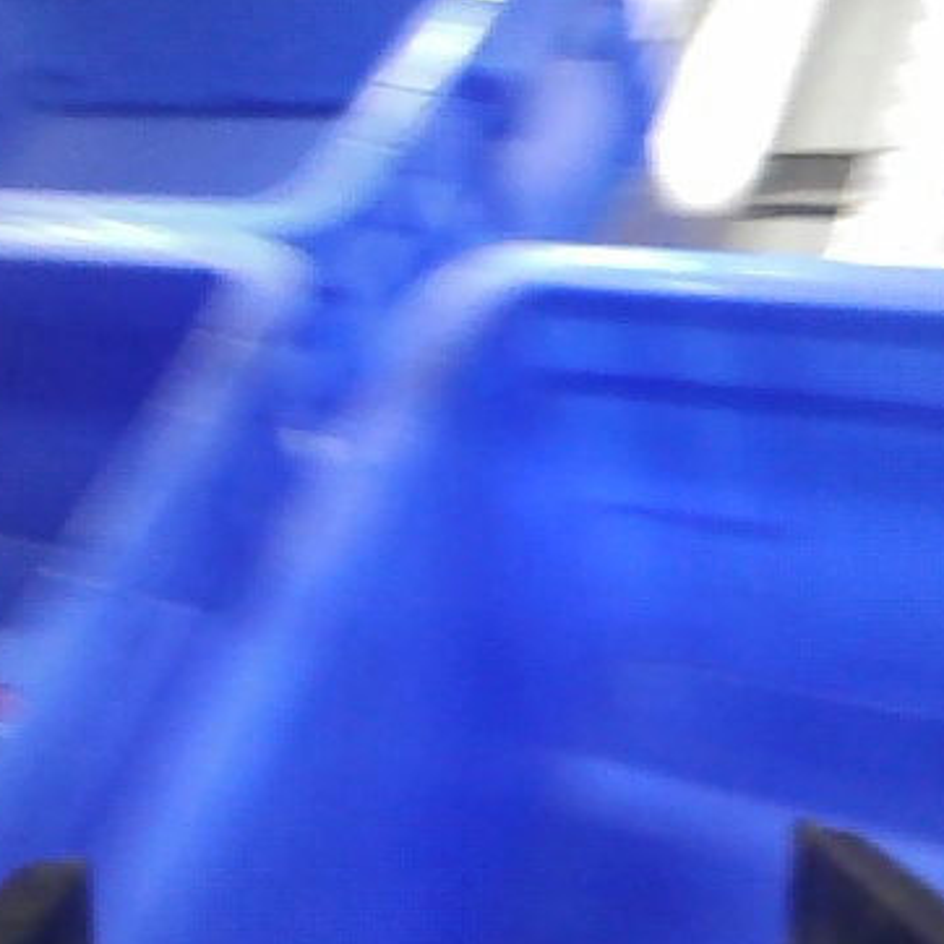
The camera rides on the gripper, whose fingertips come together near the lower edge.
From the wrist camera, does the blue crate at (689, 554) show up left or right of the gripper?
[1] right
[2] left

[1]

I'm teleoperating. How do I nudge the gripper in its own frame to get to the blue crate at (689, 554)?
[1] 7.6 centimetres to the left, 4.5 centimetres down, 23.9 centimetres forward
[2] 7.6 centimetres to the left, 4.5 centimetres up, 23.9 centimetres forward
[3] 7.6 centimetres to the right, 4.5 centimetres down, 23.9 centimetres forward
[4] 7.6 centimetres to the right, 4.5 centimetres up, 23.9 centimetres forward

[3]

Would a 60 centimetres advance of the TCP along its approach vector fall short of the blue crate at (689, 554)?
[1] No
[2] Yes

[1]

